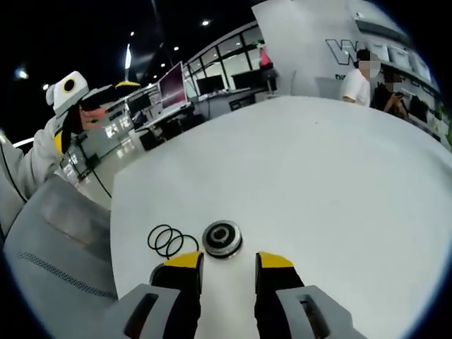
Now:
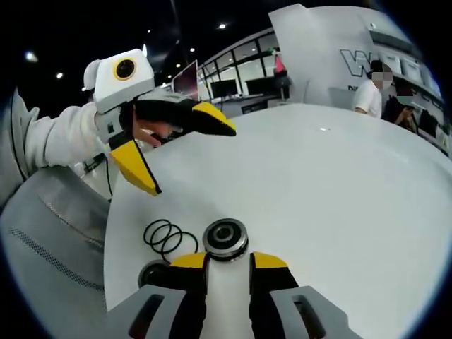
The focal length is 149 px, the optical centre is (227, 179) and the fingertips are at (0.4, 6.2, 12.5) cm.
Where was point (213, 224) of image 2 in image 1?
[210, 226]
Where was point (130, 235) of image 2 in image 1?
[134, 242]
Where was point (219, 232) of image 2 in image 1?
[216, 233]
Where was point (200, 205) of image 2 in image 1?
[196, 207]
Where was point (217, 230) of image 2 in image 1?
[214, 231]
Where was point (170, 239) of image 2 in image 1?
[173, 243]
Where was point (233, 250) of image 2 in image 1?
[229, 248]
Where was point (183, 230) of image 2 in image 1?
[183, 233]
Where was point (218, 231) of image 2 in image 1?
[215, 232]
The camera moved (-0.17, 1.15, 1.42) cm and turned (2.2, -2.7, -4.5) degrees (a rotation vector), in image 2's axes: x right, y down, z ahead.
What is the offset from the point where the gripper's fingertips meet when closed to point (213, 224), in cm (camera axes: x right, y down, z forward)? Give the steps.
Match in image 1: (210, 226)
Lens distortion: small
Corrected for the turn = (210, 226) rotated by (-2.2, 2.7, 4.5) degrees = (213, 231)
Disparity in y = 231 - 224 = 7 px, too small to triangulate
Estimated depth ≈ 14.1 cm
Right of the camera ≈ -1.4 cm
Down from the camera ≈ 4.4 cm
From the fingertips = (right, down, depth) - fingertips = (-1.4, 4.4, 14.1) - (0.4, 6.2, 12.5) = (-1.8, -1.8, 1.6) cm
Between the fingers? no
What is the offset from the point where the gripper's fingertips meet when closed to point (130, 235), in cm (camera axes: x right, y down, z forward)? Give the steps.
Match in image 1: (134, 242)
Lens distortion: too large to triangulate
Estimated depth ≈ 17.1 cm
Right of the camera ≈ -14.1 cm
Down from the camera ≈ 8.0 cm
From the fingertips = (right, down, depth) - fingertips = (-14.1, 8.0, 17.1) - (0.4, 6.2, 12.5) = (-14.5, 1.8, 4.6) cm
Between the fingers? no
